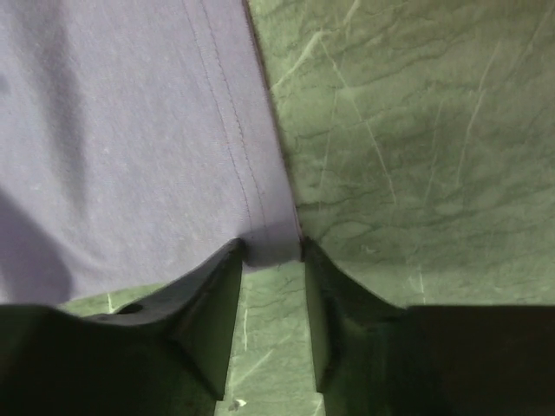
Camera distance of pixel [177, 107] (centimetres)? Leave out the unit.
12.9
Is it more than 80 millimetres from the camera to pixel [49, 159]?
yep
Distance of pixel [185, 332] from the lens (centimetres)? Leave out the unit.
6.5
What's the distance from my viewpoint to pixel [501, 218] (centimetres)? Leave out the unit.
13.2
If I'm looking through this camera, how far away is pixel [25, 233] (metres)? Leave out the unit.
0.164
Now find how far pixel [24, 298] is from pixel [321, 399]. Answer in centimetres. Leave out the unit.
16.0
